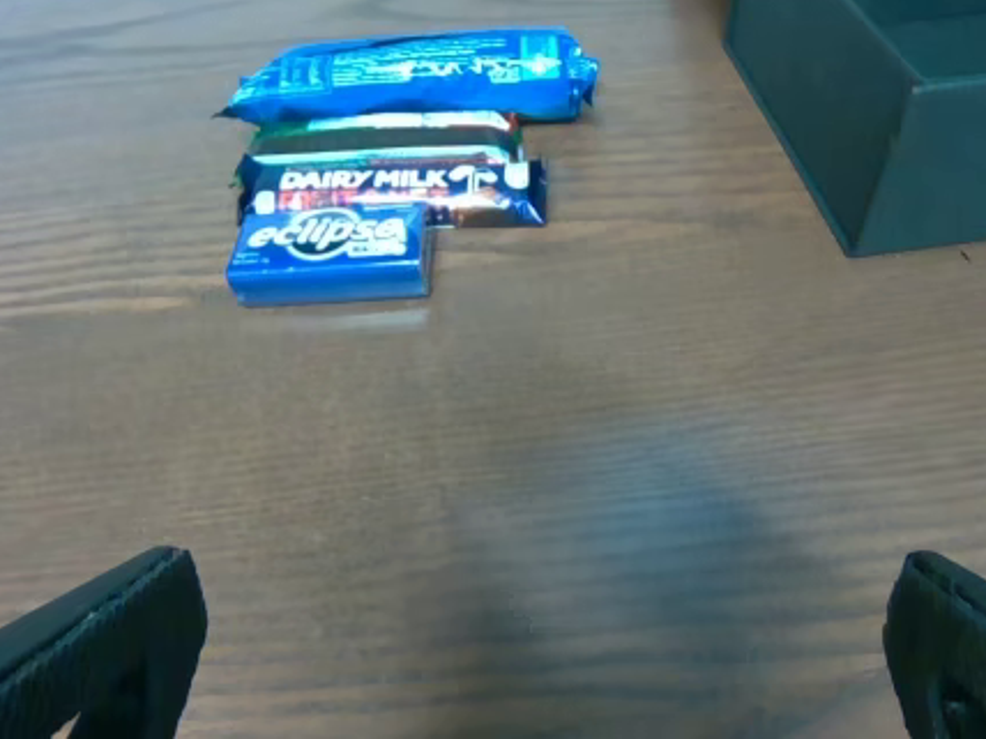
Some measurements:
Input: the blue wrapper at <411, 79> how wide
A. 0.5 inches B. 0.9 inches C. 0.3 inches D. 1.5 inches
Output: D. 1.5 inches
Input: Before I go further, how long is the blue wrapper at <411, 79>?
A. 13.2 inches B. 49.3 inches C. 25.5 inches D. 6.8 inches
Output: D. 6.8 inches
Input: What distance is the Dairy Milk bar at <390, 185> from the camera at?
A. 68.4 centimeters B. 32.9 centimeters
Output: B. 32.9 centimeters
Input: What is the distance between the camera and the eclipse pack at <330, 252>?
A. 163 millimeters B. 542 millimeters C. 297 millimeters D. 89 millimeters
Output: C. 297 millimeters
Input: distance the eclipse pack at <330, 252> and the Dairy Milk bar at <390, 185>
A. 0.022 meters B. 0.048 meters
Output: B. 0.048 meters
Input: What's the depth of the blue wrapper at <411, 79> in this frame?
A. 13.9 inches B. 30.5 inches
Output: A. 13.9 inches
